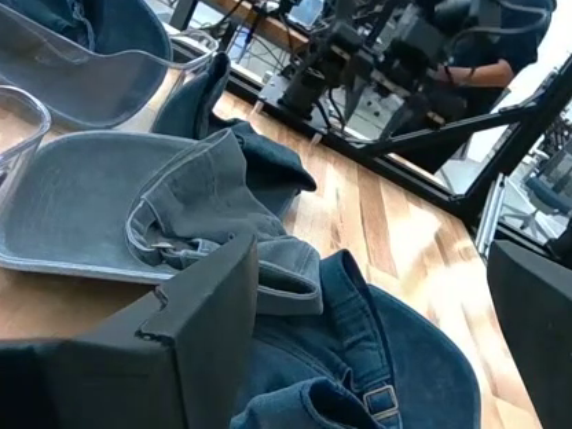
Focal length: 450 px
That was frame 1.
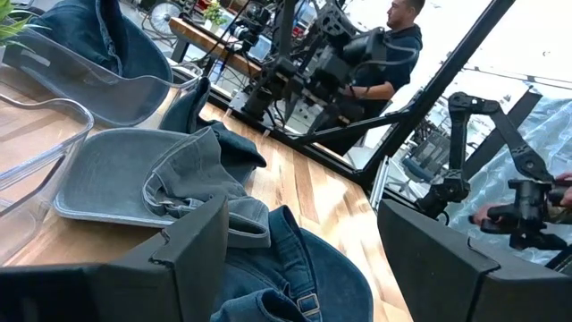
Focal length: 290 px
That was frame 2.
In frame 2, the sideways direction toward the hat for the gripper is left.
